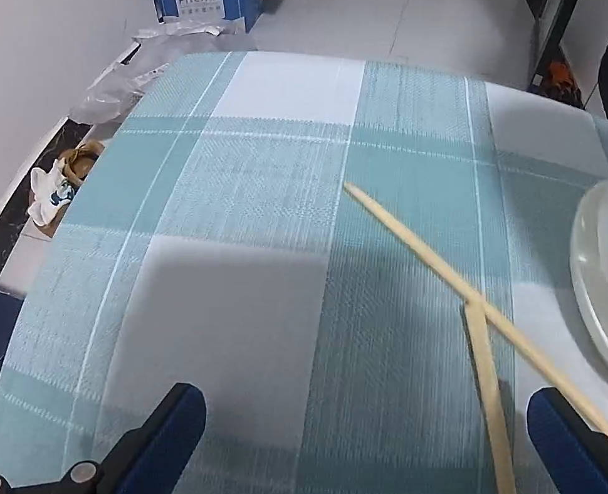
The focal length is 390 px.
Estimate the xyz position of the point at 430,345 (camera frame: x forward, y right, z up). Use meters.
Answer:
(0.125, 0.043, -0.034)

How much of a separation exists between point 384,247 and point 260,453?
0.09 m

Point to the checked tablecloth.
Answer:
(252, 207)

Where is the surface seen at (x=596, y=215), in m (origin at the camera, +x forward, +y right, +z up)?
(0.116, 0.109, 0.015)

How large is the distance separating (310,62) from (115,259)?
15.4 cm

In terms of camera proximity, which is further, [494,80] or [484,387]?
[494,80]

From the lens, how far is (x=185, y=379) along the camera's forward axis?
12.4cm

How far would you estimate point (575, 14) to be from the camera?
78.7 centimetres

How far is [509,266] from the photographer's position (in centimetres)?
13.9

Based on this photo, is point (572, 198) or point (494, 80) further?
point (494, 80)

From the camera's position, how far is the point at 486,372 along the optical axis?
11.7 centimetres

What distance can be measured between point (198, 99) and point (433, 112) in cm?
12.9

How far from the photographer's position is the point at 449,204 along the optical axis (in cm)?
15.6

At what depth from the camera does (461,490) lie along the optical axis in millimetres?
98

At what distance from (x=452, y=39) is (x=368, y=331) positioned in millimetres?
1232

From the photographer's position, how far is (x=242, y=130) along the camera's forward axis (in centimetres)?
18.6

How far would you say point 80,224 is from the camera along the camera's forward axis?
164mm

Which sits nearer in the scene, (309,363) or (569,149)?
(309,363)
